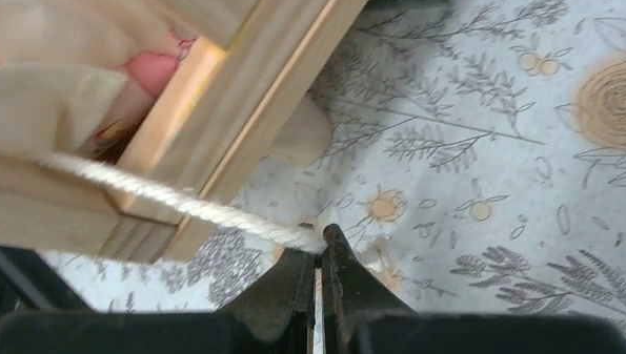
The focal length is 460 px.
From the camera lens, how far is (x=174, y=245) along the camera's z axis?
0.169 metres

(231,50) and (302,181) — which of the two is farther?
(302,181)

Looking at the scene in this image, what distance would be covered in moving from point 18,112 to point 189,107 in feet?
0.152

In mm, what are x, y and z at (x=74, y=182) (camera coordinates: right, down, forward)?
(-74, 2, 143)

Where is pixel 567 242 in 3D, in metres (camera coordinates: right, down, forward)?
(0.108, 0.028, 0.189)

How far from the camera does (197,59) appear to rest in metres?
0.147

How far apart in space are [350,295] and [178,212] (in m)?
0.095

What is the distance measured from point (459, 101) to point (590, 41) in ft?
0.209

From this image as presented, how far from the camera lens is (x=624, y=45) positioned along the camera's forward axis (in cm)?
19.8

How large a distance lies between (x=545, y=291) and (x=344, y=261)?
12.5 cm

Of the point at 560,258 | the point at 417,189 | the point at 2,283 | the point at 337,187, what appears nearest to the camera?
the point at 560,258

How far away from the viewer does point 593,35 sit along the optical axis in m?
0.205

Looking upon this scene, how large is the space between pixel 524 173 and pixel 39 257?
378 mm

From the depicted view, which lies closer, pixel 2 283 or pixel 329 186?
pixel 329 186

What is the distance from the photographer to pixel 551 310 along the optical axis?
0.608 feet

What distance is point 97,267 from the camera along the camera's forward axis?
34.0cm

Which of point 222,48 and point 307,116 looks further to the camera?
point 307,116

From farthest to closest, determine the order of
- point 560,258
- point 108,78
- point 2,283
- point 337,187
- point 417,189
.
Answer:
point 2,283 > point 337,187 > point 417,189 > point 560,258 > point 108,78

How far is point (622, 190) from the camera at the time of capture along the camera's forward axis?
18.4 cm

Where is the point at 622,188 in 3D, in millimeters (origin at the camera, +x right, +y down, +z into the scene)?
(128, 5, 184)

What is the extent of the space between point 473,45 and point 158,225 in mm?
179

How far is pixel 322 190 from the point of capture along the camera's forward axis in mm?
257

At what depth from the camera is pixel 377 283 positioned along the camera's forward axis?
0.094 m
